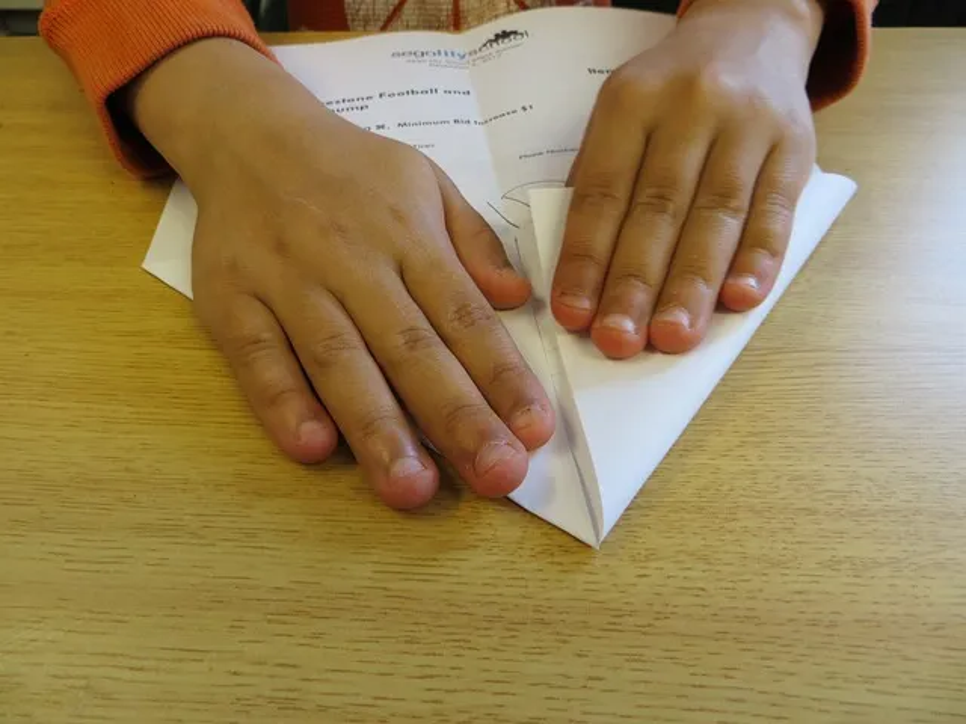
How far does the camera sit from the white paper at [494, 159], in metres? 0.418 metres, roughly.
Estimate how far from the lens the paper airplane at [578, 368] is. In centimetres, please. Close to 35.2 centimetres.
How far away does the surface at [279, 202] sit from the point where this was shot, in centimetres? About 37.9 centimetres from the camera.
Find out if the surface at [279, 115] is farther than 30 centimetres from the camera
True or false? True
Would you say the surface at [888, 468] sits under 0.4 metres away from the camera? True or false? True
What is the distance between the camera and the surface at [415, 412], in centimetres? Roughly 34.4 centimetres.
